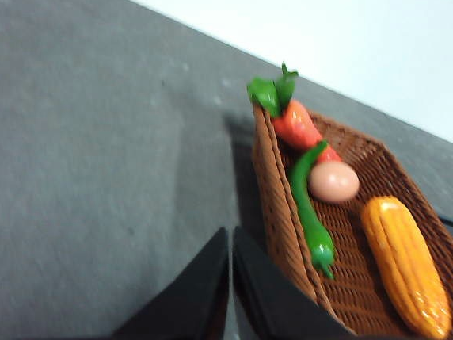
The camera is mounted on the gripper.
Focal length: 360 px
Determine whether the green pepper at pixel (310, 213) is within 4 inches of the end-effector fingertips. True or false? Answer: False.
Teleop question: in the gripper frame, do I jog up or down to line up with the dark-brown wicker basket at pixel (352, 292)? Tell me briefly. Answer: Move the gripper down.
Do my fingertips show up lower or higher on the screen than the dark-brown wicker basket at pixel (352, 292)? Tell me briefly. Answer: The fingertips are higher in the shot.
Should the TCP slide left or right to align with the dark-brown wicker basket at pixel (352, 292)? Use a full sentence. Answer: For alignment with the dark-brown wicker basket at pixel (352, 292), the direction of travel is right.
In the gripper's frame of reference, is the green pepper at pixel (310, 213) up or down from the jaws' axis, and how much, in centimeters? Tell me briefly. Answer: Go 8.3 centimeters down.
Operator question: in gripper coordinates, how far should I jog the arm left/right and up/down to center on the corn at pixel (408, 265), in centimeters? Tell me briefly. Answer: Go 14.4 centimeters right and 12.1 centimeters down.
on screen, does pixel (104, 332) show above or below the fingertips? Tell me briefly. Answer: Pixel (104, 332) appears below the fingertips in the frame.
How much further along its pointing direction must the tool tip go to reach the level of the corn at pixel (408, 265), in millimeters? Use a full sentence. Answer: Along where the gripper points, the separation between its tips and the corn at pixel (408, 265) is 140 millimeters.
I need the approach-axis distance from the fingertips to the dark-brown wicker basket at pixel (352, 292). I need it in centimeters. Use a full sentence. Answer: The gripper's remaining advance to be level with the dark-brown wicker basket at pixel (352, 292) is 13.3 centimeters.
